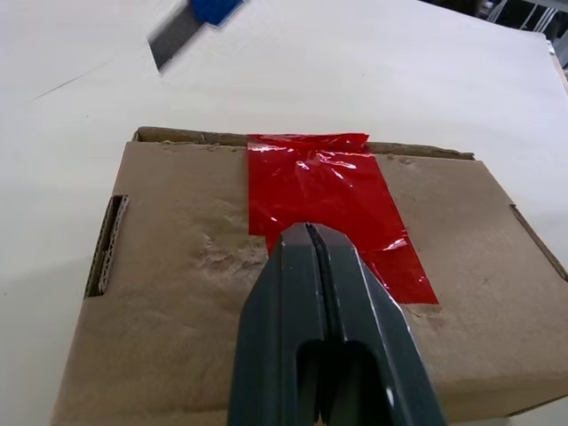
<question>camera to point 176,315 distance pls
(in cm) Format: JSON</question>
<answer>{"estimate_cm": 8.6}</answer>
<question>Point 471,177: more than 30 cm from the lens or not? Format: JSON</question>
<answer>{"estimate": false}</answer>
<question>Between point 514,384 and point 262,184, what's the distance (cm)? Format: JSON</question>
<answer>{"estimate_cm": 9.1}</answer>
<question>What is the distance between the camera and point 514,384 (cm)? Format: JSON</question>
<answer>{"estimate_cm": 8.8}</answer>
<question>Say the depth of point 481,185. (in cm) Format: JSON</question>
<answer>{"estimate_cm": 14.2}</answer>
<question>Does point 262,185 fall at a range of less than 6 cm from the camera? Format: JSON</question>
<answer>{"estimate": false}</answer>
<question>Give me the range from the camera to point 262,184. (in cm) Format: JSON</question>
<answer>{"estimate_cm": 11.8}</answer>
